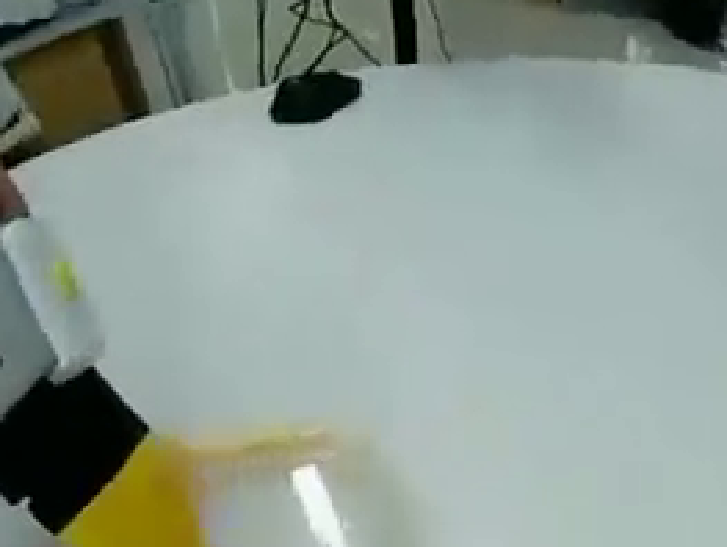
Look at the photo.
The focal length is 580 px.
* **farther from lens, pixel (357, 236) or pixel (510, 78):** pixel (510, 78)
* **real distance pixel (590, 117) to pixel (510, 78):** 11.6 cm
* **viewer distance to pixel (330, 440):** 25.2 cm
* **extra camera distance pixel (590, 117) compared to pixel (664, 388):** 26.5 cm
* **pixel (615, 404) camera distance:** 26.1 cm
